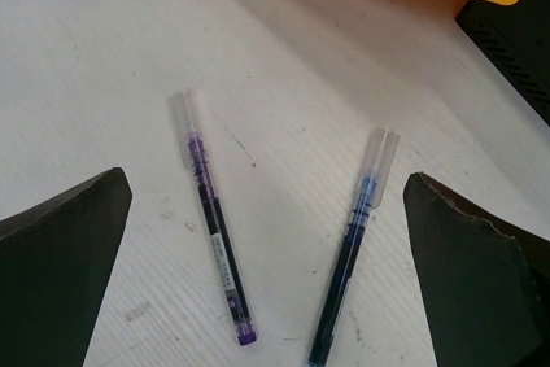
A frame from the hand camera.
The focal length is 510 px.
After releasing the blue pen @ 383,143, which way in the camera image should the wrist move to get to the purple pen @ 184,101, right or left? left
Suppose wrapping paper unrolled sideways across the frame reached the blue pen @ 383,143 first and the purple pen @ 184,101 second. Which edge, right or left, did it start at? right
